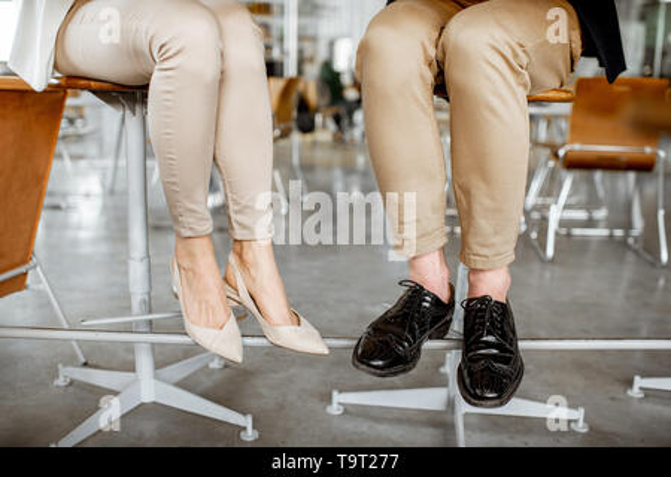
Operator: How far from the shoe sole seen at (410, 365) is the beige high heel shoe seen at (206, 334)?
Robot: 0.33 metres
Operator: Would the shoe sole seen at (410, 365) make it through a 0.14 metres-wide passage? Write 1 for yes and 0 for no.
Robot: 1
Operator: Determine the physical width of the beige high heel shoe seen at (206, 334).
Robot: 0.07 metres
